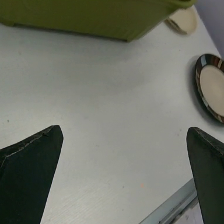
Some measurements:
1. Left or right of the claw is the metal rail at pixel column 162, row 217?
right
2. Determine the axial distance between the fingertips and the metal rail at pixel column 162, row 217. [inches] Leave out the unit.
1.1
